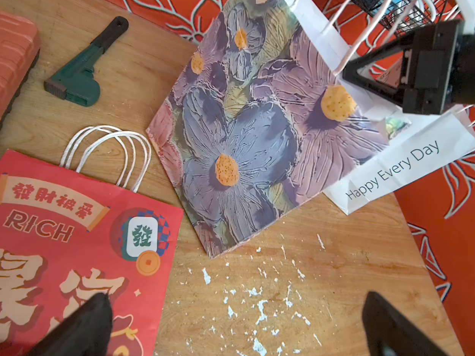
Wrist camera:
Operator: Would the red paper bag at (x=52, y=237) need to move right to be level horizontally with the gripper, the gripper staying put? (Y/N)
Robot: Y
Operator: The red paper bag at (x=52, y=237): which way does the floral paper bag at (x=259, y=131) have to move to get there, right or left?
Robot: left
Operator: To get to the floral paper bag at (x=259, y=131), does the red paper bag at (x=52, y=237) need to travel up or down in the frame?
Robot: up
